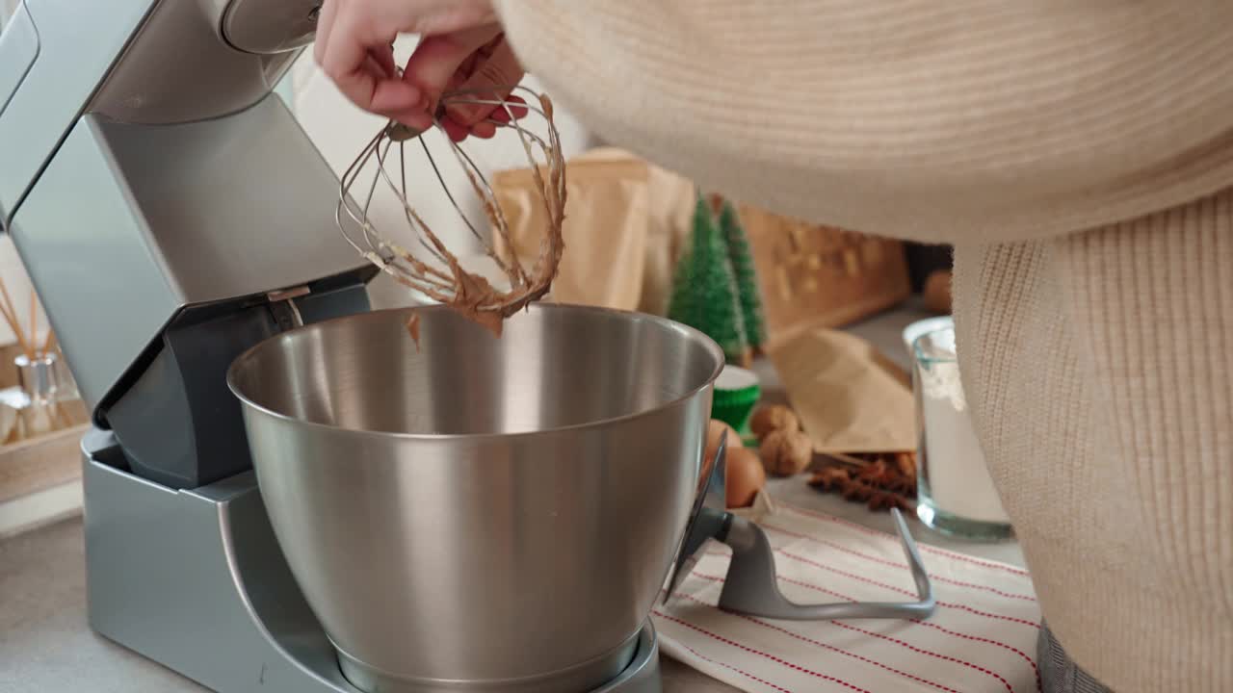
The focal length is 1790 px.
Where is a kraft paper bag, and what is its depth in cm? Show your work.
Location: (604, 229)
Endpoints: (496, 195), (678, 249)
Size in the image = sqrt((678 - 496)^2 + (249 - 195)^2) = 190 px
Physical size ≈ 14.2 cm
Distance = focal length * physical size / size in the image = 1790 * 14.2 / 190 = 133.8 cm
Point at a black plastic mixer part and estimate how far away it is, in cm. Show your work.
Location: (196, 391)
Endpoints: (127, 460), (366, 268)
Size in the image = sqrt((366 - 127)^2 + (460 - 268)^2) = 307 px
Physical size ≈ 14.6 cm
Distance = focal length * physical size / size in the image = 1790 * 14.6 / 307 = 85.1 cm
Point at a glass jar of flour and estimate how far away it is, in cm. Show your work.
Location: (951, 447)
Endpoints: (931, 325), (971, 538)
Size in the image = sqrt((971 - 931)^2 + (538 - 325)^2) = 217 px
Physical size ≈ 12.6 cm
Distance = focal length * physical size / size in the image = 1790 * 12.6 / 217 = 103.9 cm
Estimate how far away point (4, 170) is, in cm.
85.6
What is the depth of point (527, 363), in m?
0.905
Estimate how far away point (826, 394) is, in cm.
123.4
